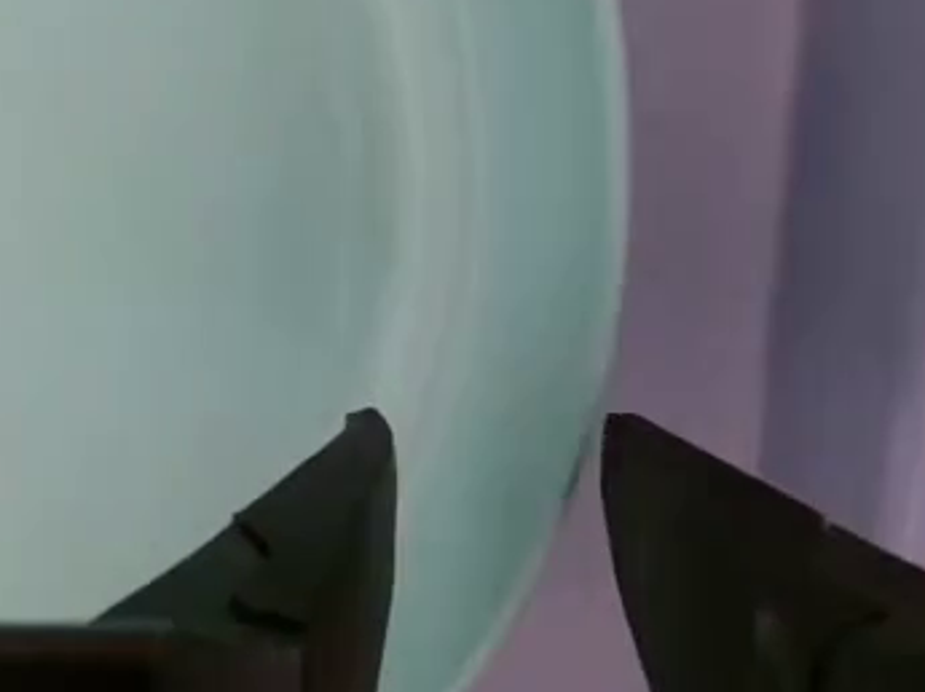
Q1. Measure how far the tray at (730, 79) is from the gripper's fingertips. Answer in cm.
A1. Estimated at 6.2 cm.

